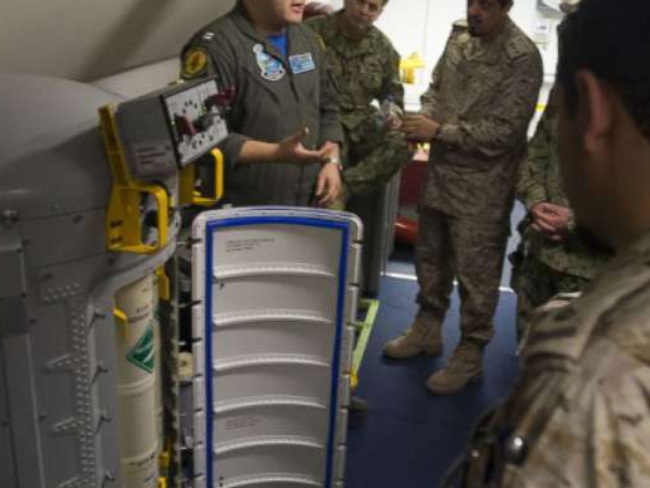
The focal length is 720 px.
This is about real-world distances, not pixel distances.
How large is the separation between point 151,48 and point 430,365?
2635 millimetres

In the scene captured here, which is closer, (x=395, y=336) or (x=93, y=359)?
(x=93, y=359)

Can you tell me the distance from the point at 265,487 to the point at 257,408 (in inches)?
12.9

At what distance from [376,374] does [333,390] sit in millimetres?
1431

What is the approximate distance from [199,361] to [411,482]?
1.28 metres

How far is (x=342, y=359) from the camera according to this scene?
243cm

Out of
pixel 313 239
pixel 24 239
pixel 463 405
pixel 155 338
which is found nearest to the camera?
pixel 24 239

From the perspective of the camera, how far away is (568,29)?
0.99 metres

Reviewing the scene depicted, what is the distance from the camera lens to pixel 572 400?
83 centimetres

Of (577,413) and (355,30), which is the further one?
(355,30)

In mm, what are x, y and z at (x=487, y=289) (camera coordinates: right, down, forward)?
(859, 237, 3738)

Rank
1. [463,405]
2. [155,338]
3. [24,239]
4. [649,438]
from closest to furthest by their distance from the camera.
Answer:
[649,438], [24,239], [155,338], [463,405]

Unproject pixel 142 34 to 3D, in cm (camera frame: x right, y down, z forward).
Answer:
(-105, -122, 415)

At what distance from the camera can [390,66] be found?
12.6 ft

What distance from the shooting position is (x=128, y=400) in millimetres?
1917

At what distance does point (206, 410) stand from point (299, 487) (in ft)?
1.61

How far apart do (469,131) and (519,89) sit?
1.04 ft

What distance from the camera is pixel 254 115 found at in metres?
2.72

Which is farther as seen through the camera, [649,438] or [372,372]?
[372,372]

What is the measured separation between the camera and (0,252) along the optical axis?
4.97 ft

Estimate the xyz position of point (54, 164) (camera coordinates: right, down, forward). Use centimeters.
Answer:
(-58, -17, 156)

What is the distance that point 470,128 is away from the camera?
3.51 metres

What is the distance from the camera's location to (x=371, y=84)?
12.5 feet
